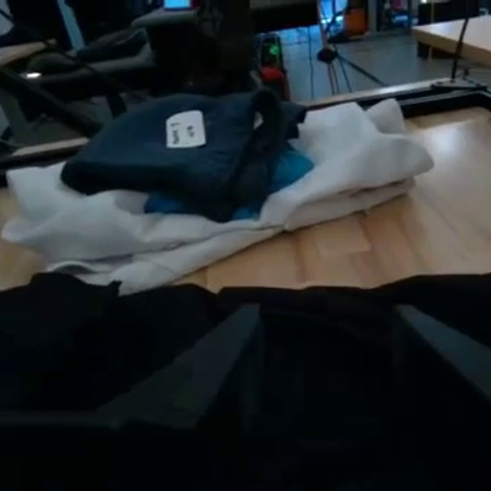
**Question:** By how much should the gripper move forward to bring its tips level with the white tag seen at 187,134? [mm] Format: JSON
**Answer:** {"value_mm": 320}

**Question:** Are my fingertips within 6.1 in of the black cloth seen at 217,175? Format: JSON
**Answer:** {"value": false}

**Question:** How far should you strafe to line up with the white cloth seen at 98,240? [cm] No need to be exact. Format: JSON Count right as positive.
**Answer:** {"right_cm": -15}

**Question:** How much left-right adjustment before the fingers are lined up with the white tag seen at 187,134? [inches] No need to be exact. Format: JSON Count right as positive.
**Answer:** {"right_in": -4}

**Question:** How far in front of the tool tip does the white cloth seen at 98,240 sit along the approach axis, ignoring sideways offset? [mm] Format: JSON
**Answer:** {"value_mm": 226}

